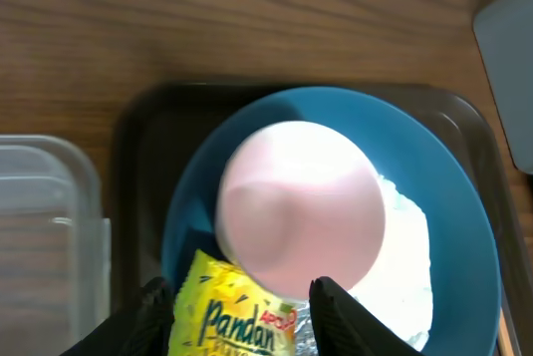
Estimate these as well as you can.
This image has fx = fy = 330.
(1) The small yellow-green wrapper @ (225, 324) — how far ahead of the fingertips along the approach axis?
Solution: The forward distance from the fingertips along the gripper's pointing direction to the small yellow-green wrapper @ (225, 324) is 43 millimetres.
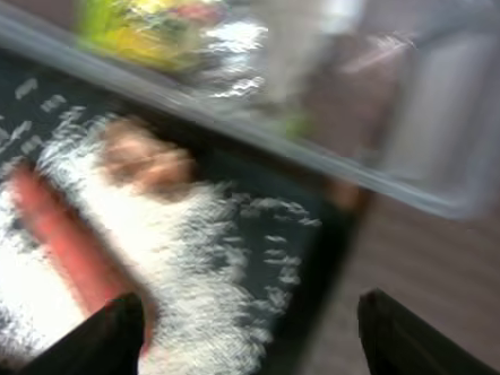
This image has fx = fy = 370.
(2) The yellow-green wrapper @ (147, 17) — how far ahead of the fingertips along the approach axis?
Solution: The forward distance from the fingertips along the gripper's pointing direction to the yellow-green wrapper @ (147, 17) is 165 millimetres.
